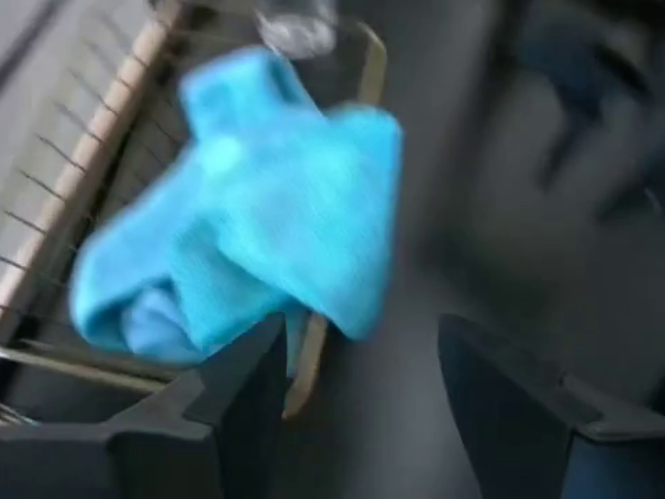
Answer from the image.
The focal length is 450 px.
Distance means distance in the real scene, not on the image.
How far is the spot at column 384, row 198 from the spot at column 9, row 252? No need to be exact. ~34 centimetres
What's the range from the camera to the spot at column 342, row 470? No need to be exact. The depth is 35 centimetres.
In this picture, how far from the camera is the spot at column 9, row 252? No need to be exact. Close to 39 centimetres.
i need the depth for the spot at column 661, row 240
No need to be exact. Around 42 centimetres.
Give the depth of the spot at column 337, row 345 relative to the camera. No need to be exact. Looks like 38 centimetres.
